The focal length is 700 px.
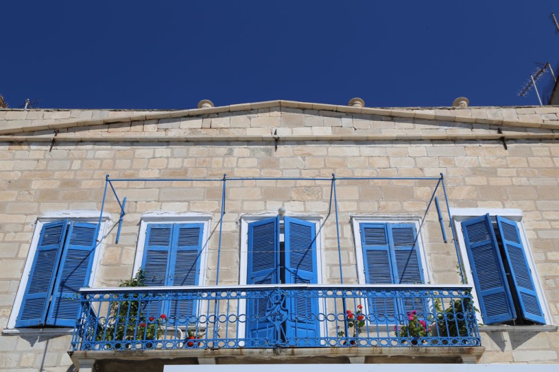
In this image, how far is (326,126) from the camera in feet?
35.6

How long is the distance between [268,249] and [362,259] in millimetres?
1249

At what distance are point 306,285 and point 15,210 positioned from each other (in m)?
4.49

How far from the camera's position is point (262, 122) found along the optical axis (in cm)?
1095

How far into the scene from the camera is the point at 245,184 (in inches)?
398

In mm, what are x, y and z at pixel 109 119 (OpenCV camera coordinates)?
(-2610, -1030, 10812)

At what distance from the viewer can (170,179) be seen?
10.2m

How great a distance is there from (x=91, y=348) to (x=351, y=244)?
359cm

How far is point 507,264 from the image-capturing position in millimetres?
8953

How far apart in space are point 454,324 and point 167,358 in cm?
334

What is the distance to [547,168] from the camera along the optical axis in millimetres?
10336

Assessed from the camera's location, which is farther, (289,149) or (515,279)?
(289,149)

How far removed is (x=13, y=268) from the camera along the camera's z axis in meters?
9.15

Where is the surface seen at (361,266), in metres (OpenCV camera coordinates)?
(1.06, 1.05, 9.16)

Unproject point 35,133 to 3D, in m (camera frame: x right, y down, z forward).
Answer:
(-3.74, -0.81, 10.77)

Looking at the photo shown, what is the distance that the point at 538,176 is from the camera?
10.2 meters

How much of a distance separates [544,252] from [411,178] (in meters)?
2.06

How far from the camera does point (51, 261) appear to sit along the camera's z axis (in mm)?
9109

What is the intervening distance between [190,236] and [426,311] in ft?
10.7

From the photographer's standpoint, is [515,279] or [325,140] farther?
[325,140]
